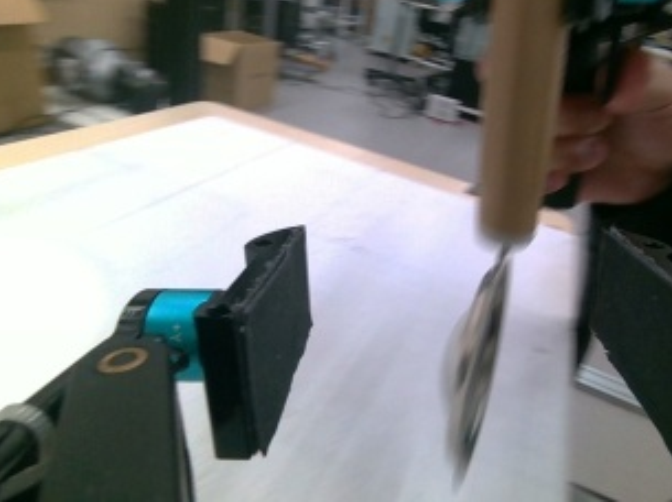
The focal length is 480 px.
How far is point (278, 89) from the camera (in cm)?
331.1
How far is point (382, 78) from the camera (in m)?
3.794
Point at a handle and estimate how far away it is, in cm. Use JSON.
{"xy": [529, 34], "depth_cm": 13.4}
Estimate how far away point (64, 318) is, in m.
0.270
